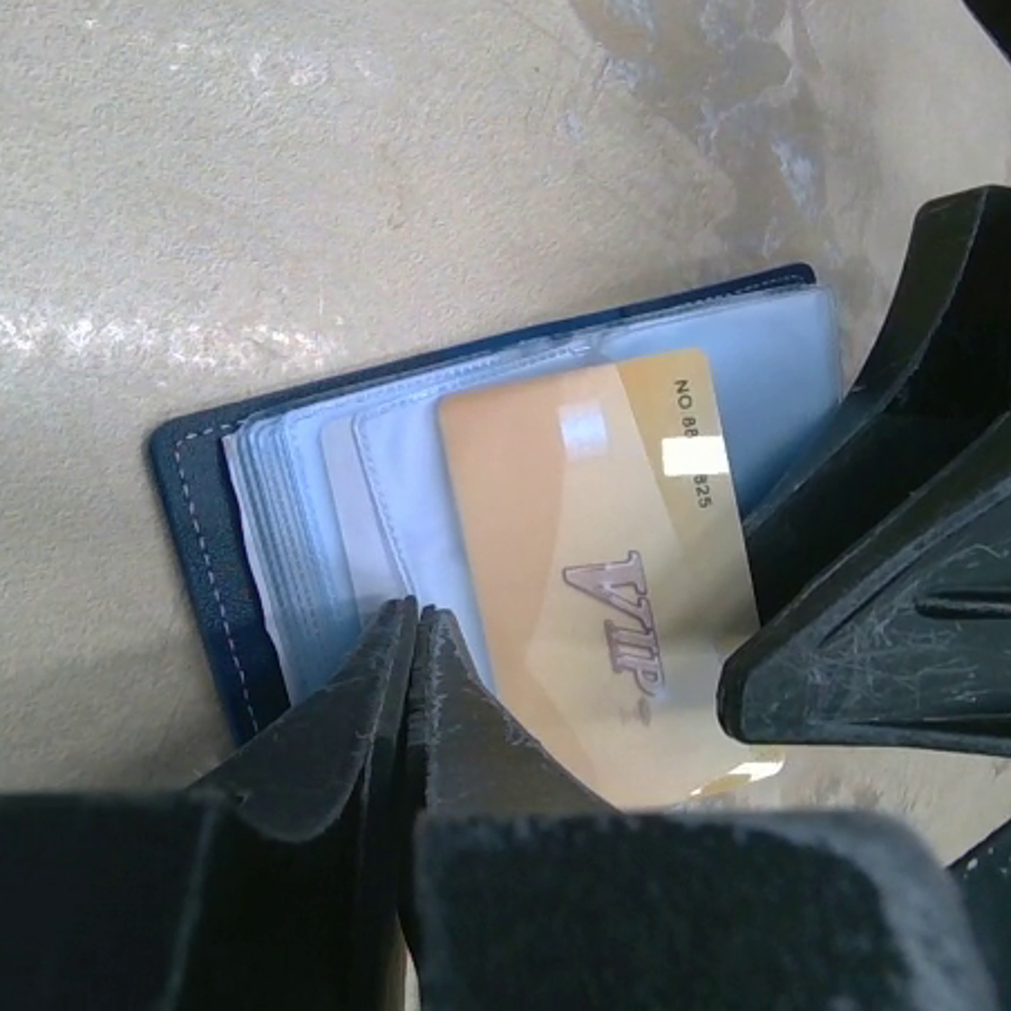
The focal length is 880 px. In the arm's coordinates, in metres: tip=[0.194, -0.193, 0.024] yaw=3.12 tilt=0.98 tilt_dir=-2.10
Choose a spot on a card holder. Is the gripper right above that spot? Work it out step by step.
Card holder: at (189, 461)
Spot straight below the gripper: (367, 611)
Gap right in the image ≈ -0.035 m
Gap up in the image ≈ 0.028 m
Image right, in the arm's axes = (cos(yaw), sin(yaw)) = (cos(3.12), sin(3.12)) = (-1.000, 0.022)
Image up, in the arm's axes = (-sin(yaw), cos(yaw)) = (-0.022, -1.000)
Move = gap right · image right + gap up · image up = -0.035 · (-1.000, 0.022) + 0.028 · (-0.022, -1.000) = (0.034, -0.029) m
Target = tip + move = (0.194, -0.193) + (0.034, -0.029) = (0.228, -0.222) m
Distance to move = √(0.034² + (-0.029)²) = 0.045 m
Lined up (within 0.02 m)? 0.045 ≥ 0.02, so no
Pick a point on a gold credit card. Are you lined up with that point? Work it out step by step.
Gold credit card: at (596, 506)
Spot straight below the gripper: (367, 611)
Gap right in the image ≈ 0.035 m
Gap up in the image ≈ 0.020 m
Image right, in the arm's axes = (cos(yaw), sin(yaw)) = (cos(3.12), sin(3.12)) = (-1.000, 0.022)
Image up, in the arm's axes = (-sin(yaw), cos(yaw)) = (-0.022, -1.000)
Move = gap right · image right + gap up · image up = 0.035 · (-1.000, 0.022) + 0.020 · (-0.022, -1.000) = (-0.035, -0.019) m
Target = tip + move = (0.194, -0.193) + (-0.035, -0.019) = (0.159, -0.212) m
Distance to move = √((-0.035)² + (-0.019)²) = 0.040 m
Lined up (within 0.02 m)? 0.040 ≥ 0.02, so no
